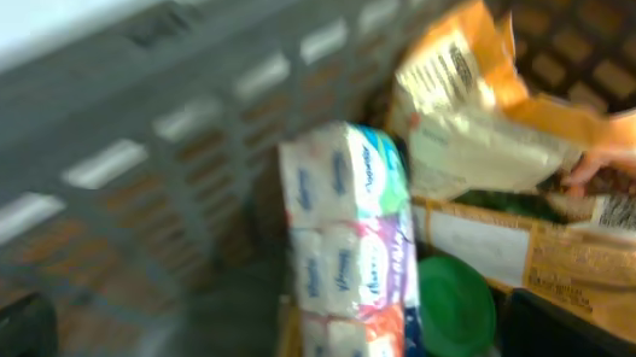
<question>Which one is less deep in the scene, the green lid at pixel (x=454, y=308) or the spot at pixel (x=542, y=164)?</question>
<answer>The spot at pixel (x=542, y=164).</answer>
<question>Tell me the distance from the camera to the slotted wall at pixel (x=156, y=139). Measure in meters.</question>
<answer>~0.149 m.</answer>
<question>What's the length of the vector from the green lid at pixel (x=454, y=308) to the spot at pixel (x=542, y=164)? Measure in meters.</question>
<answer>~0.109 m.</answer>
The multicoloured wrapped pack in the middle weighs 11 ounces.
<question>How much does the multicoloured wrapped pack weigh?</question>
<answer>The multicoloured wrapped pack weighs 11 ounces.</answer>
<question>Is pixel (x=518, y=82) or pixel (x=307, y=70) the nearer one?</question>
<answer>Pixel (x=307, y=70).</answer>
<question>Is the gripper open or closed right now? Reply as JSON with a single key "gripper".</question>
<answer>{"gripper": "open"}</answer>
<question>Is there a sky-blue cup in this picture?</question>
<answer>No, there is no sky-blue cup in view.</answer>
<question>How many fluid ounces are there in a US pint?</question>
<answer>There are 16 US fluid ounces in a US pint.</answer>
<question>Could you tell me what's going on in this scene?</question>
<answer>A gripper is looking into a grey plastic crate with slotted sides that holds a mix of packaged items. A white, blue and multicoloured wrapped pack stands near the middle, next to something round and green. A crinkled orange and cream bag and a brown package with a pale label are on the right.</answer>
